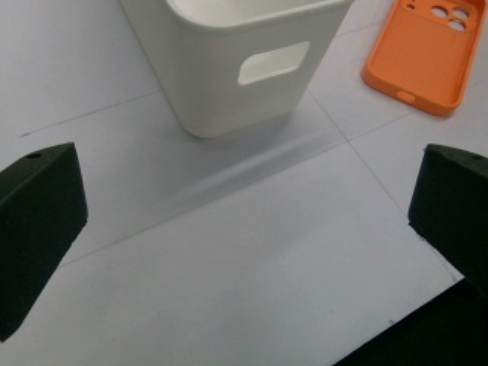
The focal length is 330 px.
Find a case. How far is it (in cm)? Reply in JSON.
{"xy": [427, 57], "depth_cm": 27.6}
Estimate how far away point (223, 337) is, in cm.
16.6
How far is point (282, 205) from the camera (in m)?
0.204
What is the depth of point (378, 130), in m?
0.239
